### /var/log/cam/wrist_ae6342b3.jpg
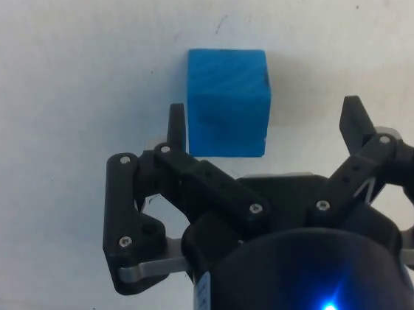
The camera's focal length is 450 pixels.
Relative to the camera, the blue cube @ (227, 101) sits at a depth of 25.8cm.
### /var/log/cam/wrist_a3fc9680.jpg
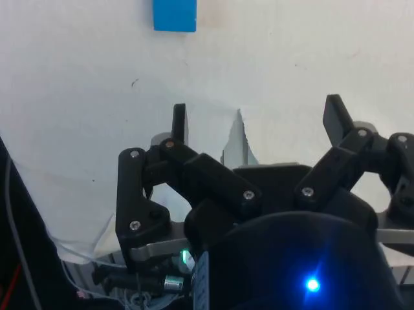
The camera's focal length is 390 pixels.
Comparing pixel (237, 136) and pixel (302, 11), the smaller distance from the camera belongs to pixel (302, 11).
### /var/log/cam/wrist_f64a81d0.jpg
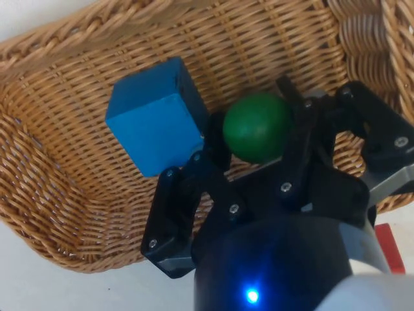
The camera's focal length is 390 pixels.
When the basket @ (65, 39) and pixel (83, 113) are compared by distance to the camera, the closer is the basket @ (65, 39).
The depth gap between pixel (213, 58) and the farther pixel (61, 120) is 4.1cm.
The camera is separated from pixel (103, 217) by 35.2cm.
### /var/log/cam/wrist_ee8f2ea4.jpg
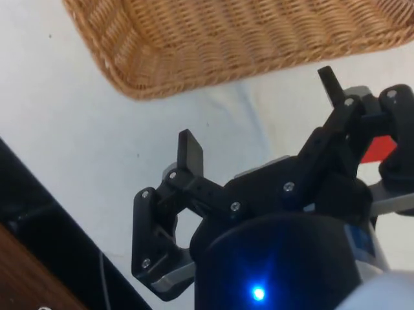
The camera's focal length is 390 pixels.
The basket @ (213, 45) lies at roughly 40.0cm from the camera.
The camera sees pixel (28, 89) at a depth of 49.4cm.
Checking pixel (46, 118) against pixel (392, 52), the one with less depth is pixel (392, 52).
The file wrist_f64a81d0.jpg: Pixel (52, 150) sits 32.5cm from the camera.
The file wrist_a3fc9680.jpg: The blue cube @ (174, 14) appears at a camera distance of 44.0cm.
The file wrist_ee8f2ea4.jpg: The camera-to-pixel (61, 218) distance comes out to 74.9cm.
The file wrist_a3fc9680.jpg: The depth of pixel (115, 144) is 62.9cm.
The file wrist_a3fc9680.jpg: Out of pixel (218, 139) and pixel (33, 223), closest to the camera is pixel (218, 139).
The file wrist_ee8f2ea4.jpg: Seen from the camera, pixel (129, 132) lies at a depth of 52.0cm.
